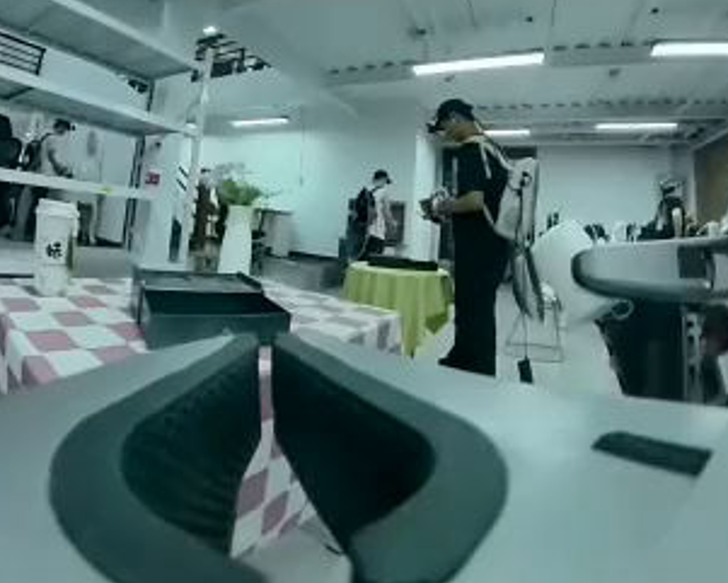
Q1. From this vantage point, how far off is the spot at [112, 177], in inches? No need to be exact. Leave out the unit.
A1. 147

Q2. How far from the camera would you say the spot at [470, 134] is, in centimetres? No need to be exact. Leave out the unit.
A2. 194

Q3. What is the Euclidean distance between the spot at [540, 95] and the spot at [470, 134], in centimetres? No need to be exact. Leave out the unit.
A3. 362

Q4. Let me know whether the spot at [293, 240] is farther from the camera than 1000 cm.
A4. no

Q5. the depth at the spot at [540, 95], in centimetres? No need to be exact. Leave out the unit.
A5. 452

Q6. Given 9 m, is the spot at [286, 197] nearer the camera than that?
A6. yes

